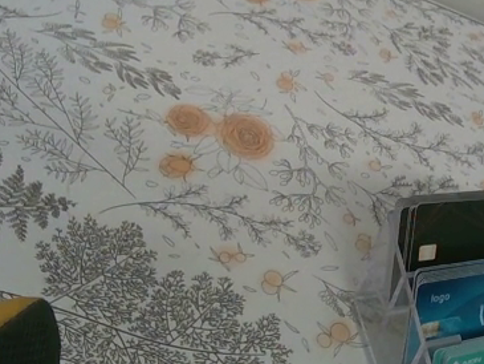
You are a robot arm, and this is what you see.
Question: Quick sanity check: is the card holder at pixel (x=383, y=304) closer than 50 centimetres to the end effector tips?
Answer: yes

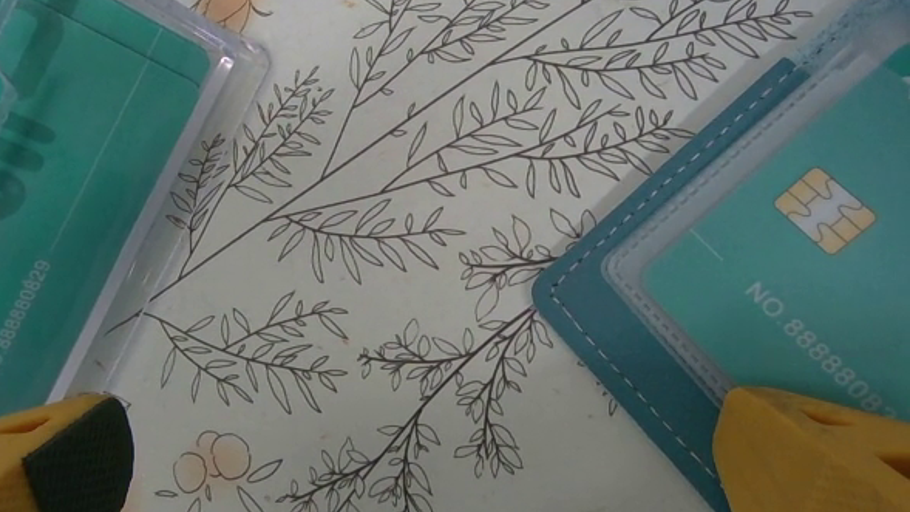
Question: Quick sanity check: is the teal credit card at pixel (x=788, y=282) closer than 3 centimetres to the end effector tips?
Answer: no

